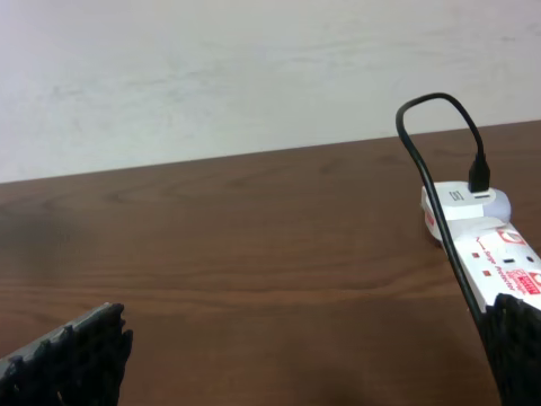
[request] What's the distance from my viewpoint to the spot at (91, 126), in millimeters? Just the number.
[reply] 635
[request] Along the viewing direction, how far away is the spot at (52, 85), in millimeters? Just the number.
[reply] 603
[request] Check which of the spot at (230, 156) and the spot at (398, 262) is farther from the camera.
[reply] spot at (230, 156)
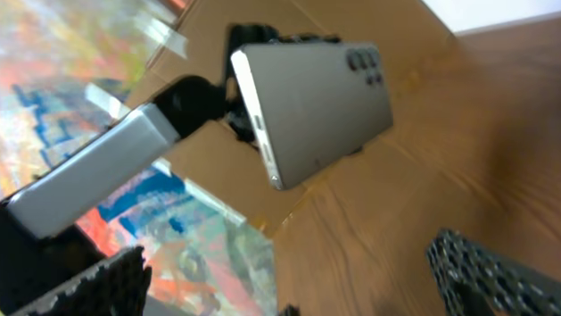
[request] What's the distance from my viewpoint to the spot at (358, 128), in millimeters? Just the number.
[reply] 201
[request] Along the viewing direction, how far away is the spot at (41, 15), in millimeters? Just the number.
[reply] 735
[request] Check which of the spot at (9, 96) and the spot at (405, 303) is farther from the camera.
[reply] spot at (9, 96)
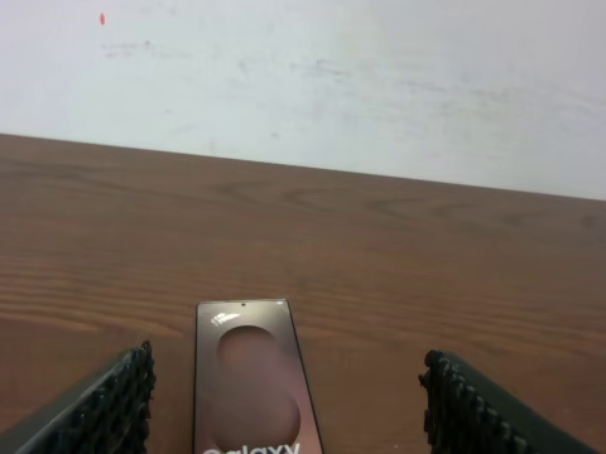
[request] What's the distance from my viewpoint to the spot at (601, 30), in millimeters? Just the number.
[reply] 560
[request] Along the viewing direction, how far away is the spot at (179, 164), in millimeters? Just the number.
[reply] 559
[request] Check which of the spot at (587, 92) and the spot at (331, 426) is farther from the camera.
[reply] spot at (587, 92)
